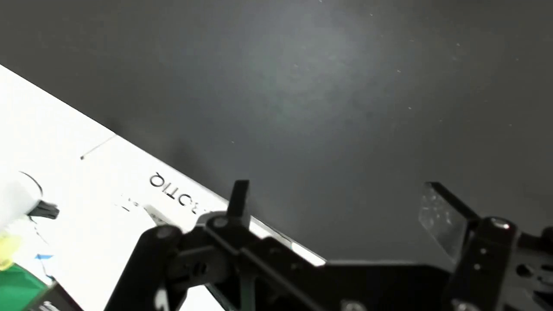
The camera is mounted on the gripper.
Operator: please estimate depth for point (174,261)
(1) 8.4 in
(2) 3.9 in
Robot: 2
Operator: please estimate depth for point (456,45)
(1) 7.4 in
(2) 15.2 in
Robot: 2
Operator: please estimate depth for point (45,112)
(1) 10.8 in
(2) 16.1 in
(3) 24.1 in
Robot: 3
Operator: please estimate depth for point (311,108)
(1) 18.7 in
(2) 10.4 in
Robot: 1
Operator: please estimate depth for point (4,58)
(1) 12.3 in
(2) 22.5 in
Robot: 2
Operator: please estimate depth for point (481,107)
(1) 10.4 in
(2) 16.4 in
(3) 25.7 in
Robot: 2
